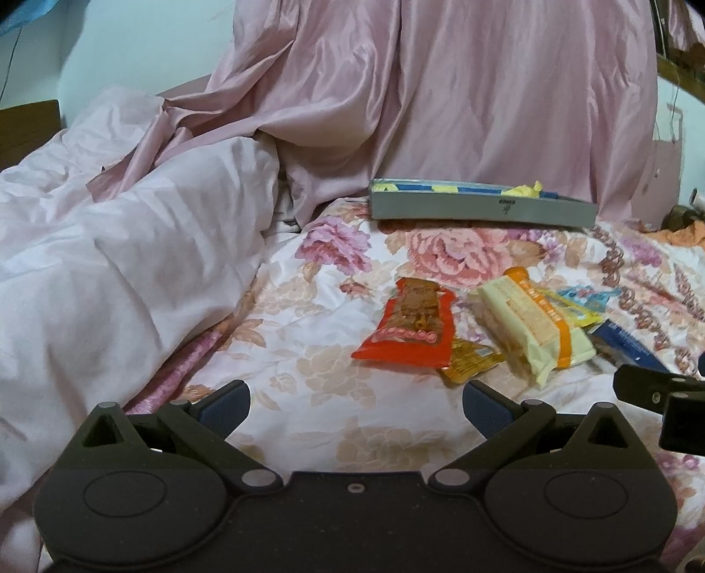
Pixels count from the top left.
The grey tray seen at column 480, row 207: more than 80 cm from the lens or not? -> nope
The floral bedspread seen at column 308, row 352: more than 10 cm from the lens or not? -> yep
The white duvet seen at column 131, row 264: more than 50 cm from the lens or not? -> nope
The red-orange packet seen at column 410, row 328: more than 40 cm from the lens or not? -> nope
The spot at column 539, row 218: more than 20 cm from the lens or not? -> yep
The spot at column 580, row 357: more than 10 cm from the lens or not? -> yep
